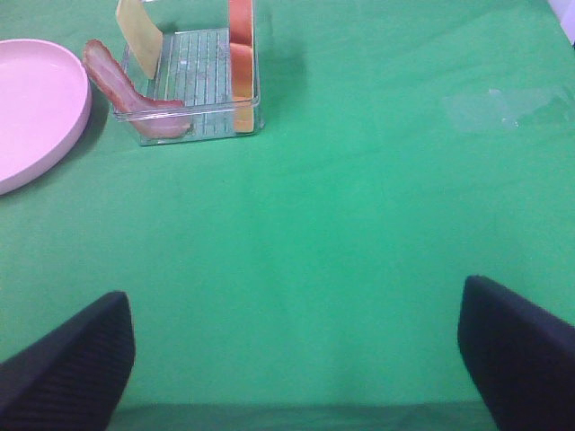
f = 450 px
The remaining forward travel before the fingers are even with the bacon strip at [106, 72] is 0.30 meters.
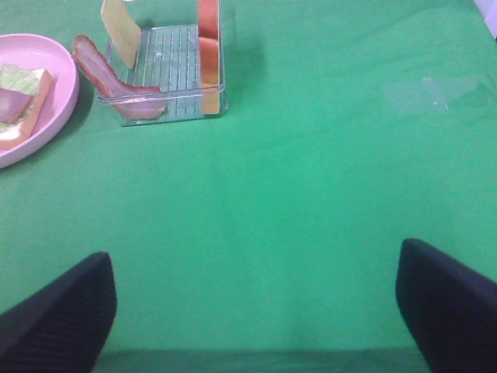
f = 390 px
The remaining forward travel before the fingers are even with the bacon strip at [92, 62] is 0.30 meters.
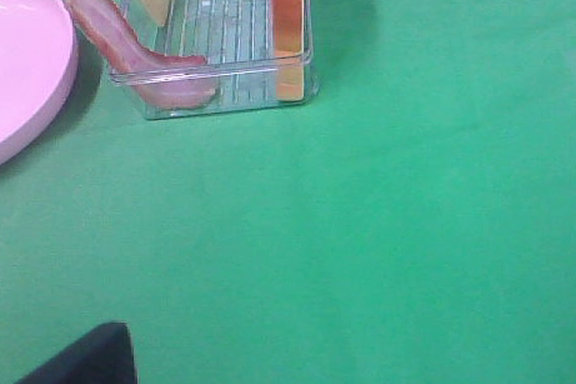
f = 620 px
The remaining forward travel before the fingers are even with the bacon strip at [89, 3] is 0.30 meters.
